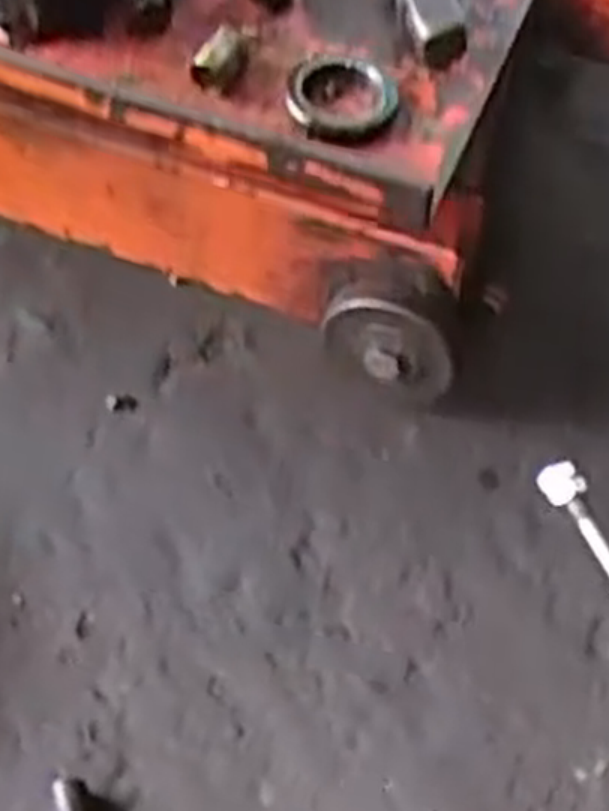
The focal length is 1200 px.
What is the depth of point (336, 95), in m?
0.289
